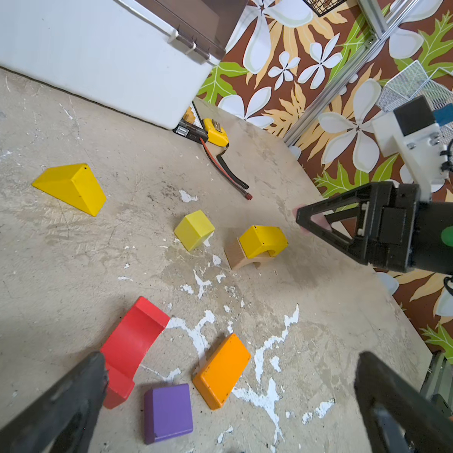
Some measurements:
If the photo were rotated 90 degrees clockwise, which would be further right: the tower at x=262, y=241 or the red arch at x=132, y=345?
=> the tower
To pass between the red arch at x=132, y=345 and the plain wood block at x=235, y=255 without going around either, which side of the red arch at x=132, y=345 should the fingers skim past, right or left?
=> right
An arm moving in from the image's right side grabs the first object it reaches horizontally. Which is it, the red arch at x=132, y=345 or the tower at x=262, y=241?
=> the tower
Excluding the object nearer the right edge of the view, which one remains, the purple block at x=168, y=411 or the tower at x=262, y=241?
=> the purple block
